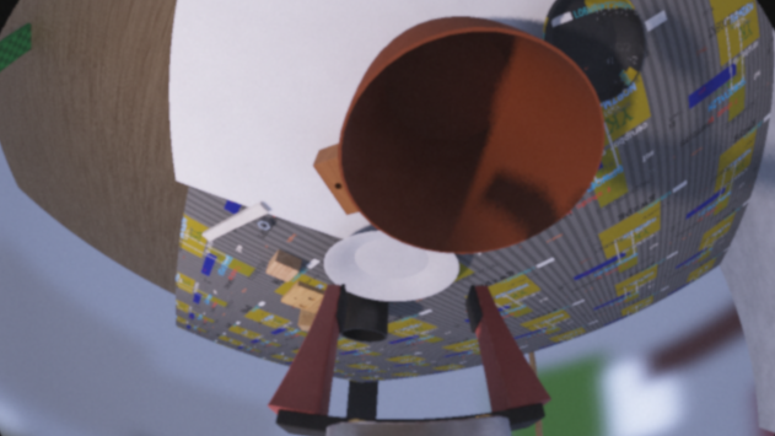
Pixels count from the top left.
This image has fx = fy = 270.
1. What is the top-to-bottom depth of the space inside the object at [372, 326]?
0.067 m
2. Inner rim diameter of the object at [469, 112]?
0.126 m
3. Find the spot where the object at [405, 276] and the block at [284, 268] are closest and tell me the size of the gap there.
0.046 m
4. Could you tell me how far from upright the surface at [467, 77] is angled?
90°
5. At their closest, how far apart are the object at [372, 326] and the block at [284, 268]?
0.107 m
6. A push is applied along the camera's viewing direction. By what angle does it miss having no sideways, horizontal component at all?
48°
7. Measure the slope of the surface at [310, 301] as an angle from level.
1°
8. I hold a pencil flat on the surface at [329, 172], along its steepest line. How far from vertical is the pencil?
90°
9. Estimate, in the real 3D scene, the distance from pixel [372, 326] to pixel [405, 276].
0.097 m
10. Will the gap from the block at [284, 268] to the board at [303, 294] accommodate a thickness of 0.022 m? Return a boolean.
true
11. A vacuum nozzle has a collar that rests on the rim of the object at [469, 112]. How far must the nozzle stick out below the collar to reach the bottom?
0.106 m
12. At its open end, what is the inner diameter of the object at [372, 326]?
0.074 m
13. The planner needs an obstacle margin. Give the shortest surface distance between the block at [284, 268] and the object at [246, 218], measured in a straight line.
0.071 m
